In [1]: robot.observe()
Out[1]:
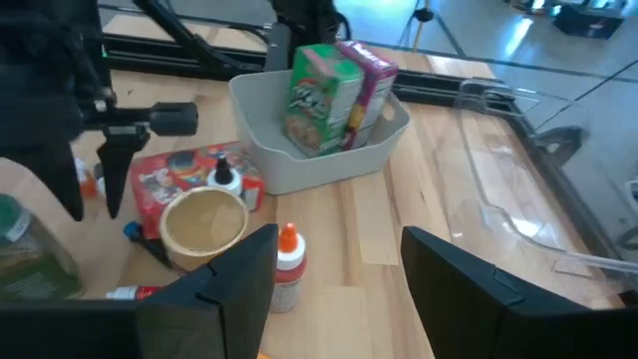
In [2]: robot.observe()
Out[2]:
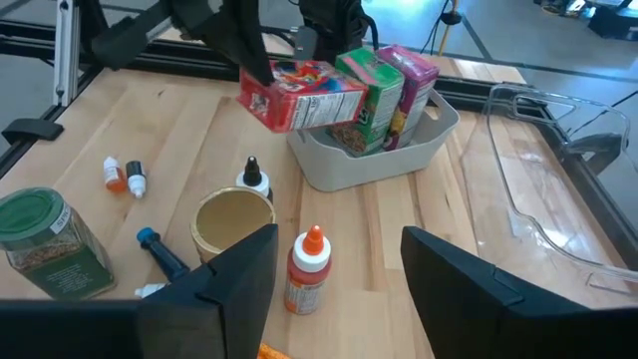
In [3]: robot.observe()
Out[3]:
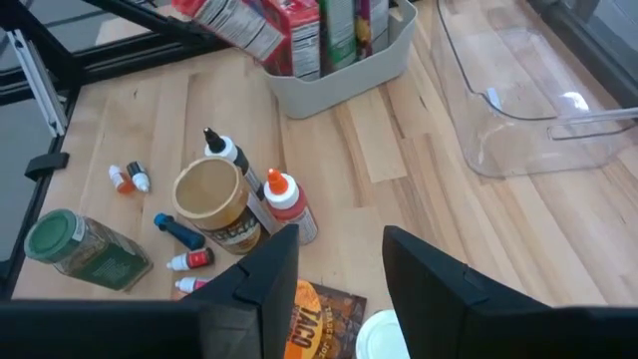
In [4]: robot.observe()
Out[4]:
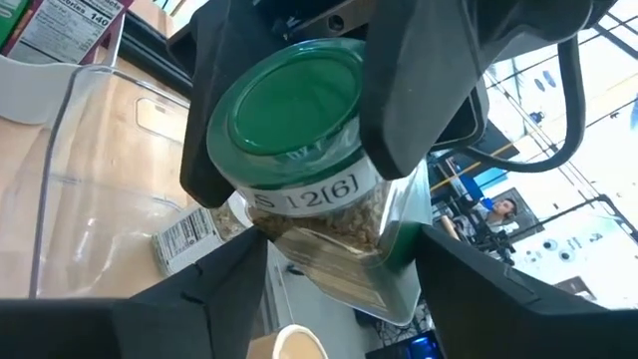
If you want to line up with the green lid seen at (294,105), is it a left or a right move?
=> left
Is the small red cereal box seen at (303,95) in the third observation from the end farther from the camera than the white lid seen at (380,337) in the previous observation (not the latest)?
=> yep
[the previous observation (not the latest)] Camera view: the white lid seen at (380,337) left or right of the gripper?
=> right
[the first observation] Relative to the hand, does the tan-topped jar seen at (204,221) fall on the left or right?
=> left
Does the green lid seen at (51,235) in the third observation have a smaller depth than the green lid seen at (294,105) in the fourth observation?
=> nope
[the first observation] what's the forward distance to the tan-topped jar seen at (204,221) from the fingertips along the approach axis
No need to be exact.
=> 4 in
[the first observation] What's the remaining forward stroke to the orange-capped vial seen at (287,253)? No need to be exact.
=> 4 in
